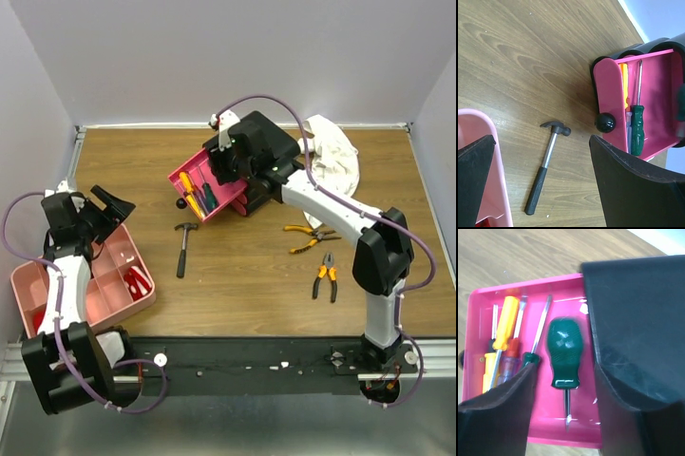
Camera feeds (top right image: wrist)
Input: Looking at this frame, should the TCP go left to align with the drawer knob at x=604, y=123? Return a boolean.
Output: false
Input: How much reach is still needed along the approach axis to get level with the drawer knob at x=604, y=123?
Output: Something like 7.8 centimetres.
